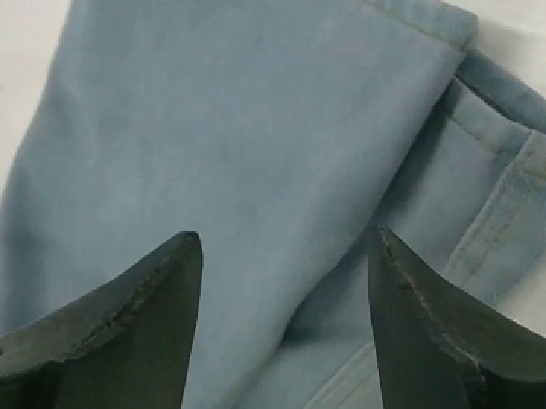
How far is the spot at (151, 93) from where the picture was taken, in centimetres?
28.9 centimeters
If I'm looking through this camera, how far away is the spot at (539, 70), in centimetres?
20.0 centimeters
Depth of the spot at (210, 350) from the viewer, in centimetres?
26.8 centimeters
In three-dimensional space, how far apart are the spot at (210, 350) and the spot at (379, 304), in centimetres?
15.4 centimeters
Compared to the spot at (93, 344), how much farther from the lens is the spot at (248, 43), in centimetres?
17.4 centimeters
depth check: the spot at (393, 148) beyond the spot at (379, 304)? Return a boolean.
true
